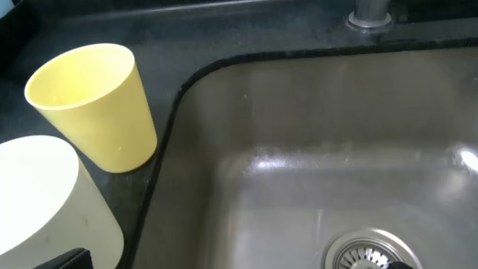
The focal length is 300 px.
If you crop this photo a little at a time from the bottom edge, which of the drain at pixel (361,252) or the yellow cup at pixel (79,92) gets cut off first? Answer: The drain
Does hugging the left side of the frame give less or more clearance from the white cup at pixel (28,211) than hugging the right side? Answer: Less
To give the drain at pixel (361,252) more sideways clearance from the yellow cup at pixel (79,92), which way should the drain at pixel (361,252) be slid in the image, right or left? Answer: Right
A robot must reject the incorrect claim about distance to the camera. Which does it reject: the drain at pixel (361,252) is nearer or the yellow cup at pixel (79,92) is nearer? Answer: The drain is nearer
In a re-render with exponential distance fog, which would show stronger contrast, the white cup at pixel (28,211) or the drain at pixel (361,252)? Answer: The white cup
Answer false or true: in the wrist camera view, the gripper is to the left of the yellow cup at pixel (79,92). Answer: False
